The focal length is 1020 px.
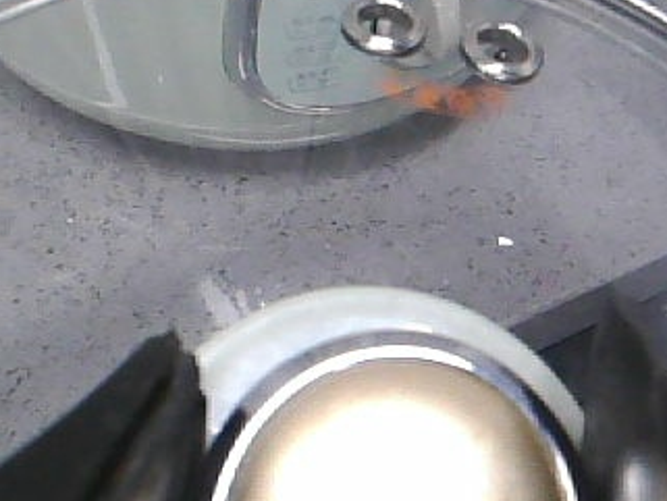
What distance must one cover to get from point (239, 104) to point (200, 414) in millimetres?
248

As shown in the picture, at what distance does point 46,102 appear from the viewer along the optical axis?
0.412 meters

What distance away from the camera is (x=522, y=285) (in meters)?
0.374

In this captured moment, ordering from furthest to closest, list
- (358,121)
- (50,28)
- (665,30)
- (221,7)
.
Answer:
1. (358,121)
2. (50,28)
3. (221,7)
4. (665,30)

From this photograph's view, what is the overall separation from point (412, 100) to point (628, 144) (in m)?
0.115

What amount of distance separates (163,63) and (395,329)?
239 mm

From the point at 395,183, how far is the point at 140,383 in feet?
0.974

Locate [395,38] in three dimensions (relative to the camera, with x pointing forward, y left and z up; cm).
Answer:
(30.6, -1.9, 6.4)

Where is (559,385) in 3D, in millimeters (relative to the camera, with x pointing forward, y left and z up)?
(118, -26, -16)

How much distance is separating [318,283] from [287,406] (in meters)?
0.262

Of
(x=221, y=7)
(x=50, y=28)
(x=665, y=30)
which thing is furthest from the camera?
(x=50, y=28)

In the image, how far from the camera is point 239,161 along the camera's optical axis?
0.399m

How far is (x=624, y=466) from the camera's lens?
0.103m

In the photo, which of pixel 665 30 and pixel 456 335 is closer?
pixel 456 335

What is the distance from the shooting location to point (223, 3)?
30.9 centimetres

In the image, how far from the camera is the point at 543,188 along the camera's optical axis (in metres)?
0.398

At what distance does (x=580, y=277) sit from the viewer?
14.92 inches

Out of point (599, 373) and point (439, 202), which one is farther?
point (439, 202)

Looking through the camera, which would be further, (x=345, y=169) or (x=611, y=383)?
(x=345, y=169)

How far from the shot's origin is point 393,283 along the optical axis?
0.371 m

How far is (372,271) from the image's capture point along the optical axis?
37.4cm

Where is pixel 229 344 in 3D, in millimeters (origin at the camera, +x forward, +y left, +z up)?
(123, 12, -11)

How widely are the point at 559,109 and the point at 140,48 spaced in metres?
0.179
